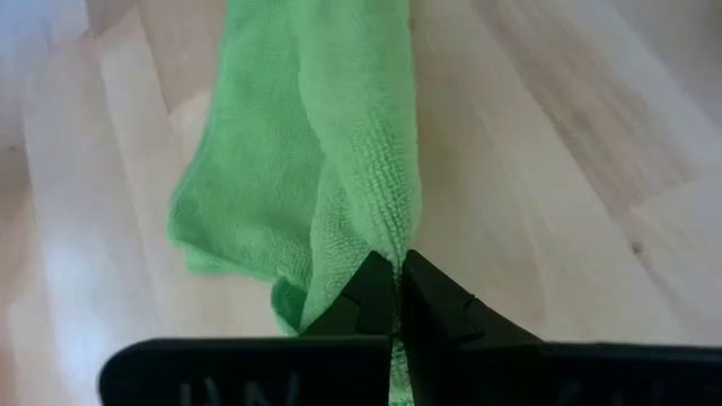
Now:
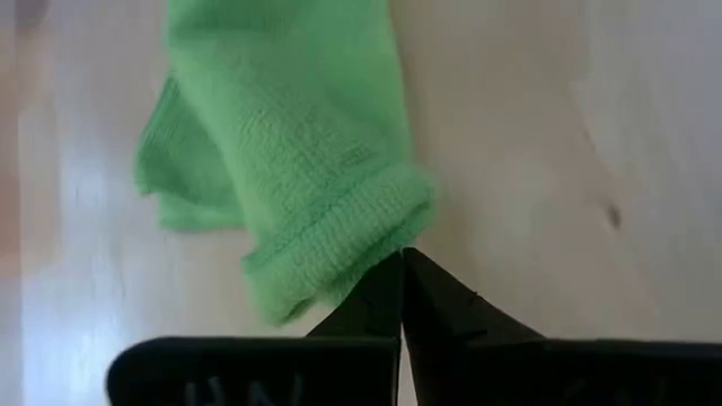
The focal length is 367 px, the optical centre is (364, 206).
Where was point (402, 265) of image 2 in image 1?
on the gripper
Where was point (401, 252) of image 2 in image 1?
on the gripper
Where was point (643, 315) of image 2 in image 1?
out of view
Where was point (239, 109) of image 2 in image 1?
hidden
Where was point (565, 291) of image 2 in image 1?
out of view
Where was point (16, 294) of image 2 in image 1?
out of view
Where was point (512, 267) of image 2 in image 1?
out of view
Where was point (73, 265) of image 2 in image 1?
out of view
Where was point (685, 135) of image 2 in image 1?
hidden
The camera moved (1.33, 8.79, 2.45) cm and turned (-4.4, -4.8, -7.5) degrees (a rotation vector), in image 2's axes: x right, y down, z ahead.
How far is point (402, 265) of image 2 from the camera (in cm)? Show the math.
Same point in image 1: it moves with the camera, so can't triangulate
Depth by eye ≈ 9.1 cm
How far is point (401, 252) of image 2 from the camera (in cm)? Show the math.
Same point in image 1: it moves with the camera, so can't triangulate
Depth by eye ≈ 10.2 cm
